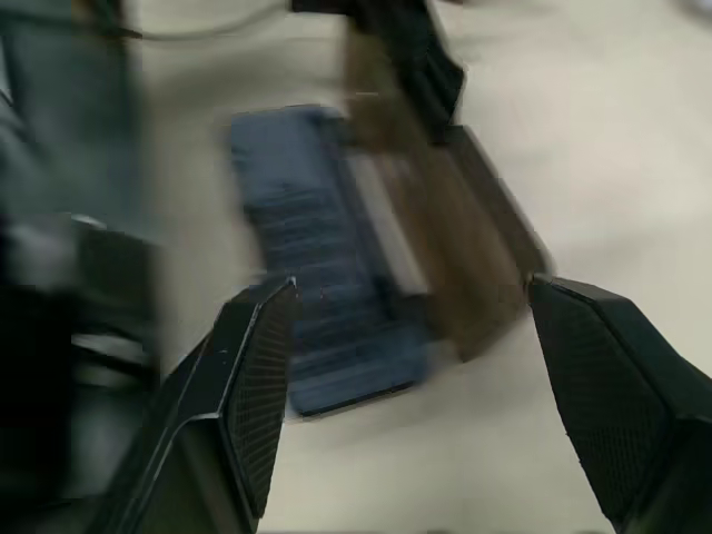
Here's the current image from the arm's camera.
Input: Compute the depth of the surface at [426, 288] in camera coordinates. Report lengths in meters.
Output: It's about 0.249 m away.
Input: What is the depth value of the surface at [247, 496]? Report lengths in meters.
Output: Close to 0.066 m.
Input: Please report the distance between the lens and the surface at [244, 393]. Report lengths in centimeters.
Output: Somewhere near 6.5 cm.
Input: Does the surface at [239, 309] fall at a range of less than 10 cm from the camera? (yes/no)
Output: Yes.
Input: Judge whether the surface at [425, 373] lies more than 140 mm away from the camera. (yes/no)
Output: Yes.
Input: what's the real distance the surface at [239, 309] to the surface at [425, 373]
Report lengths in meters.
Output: About 0.160 m.
